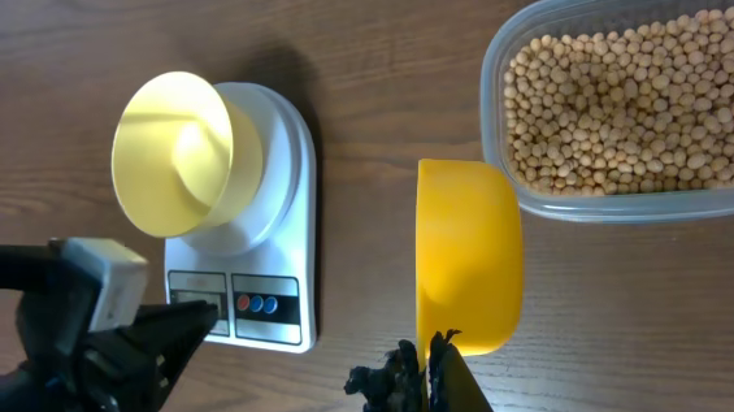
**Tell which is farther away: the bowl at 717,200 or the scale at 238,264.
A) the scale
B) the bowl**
A)

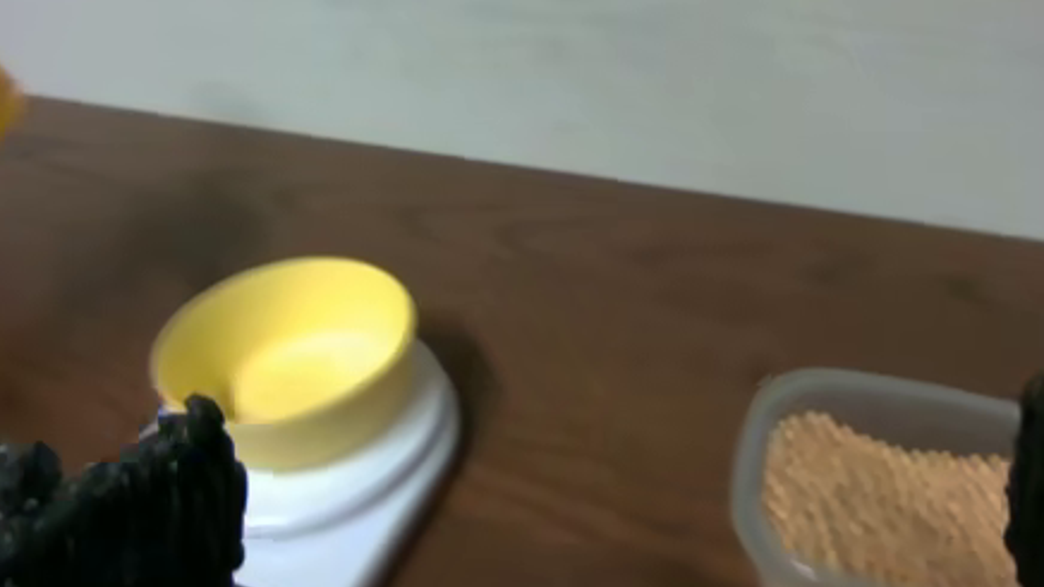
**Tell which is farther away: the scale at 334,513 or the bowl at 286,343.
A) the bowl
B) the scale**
A)

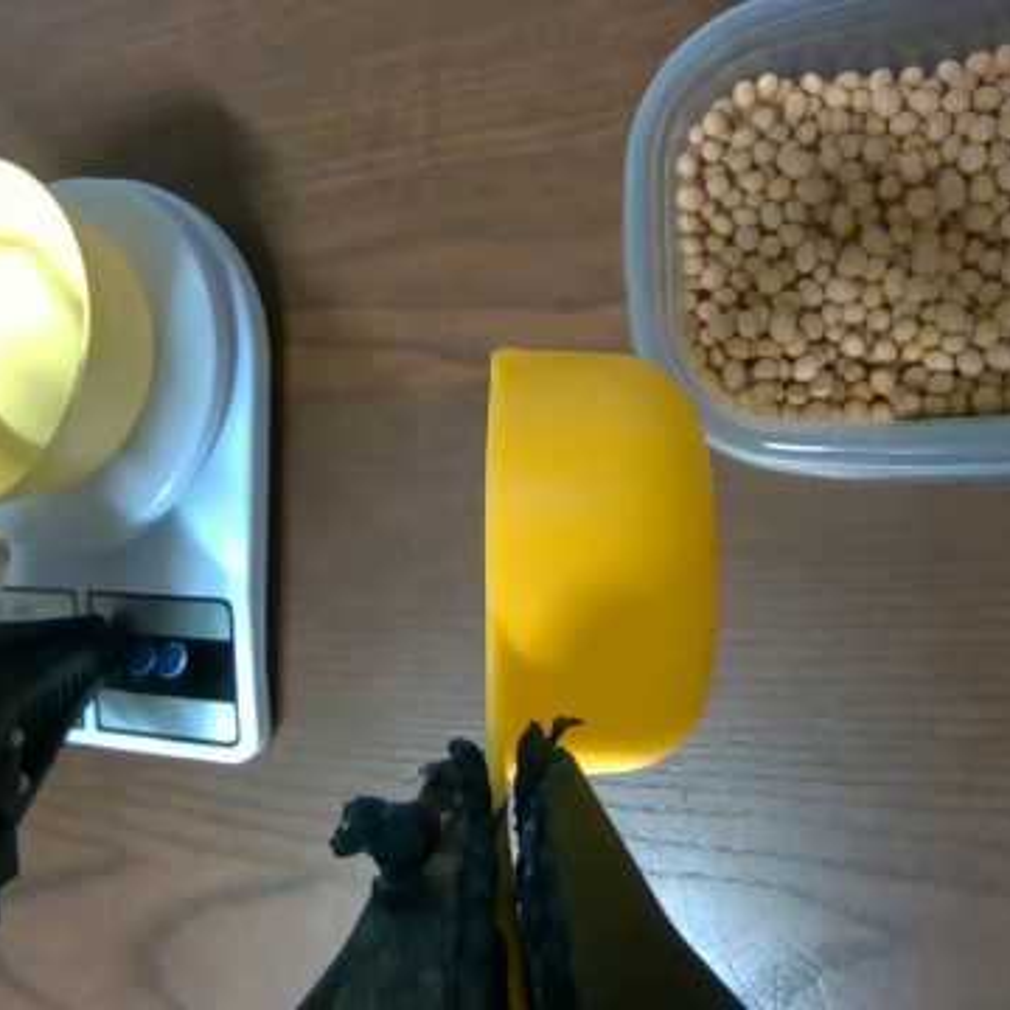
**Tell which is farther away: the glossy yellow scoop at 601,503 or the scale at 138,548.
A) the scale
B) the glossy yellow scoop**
A)

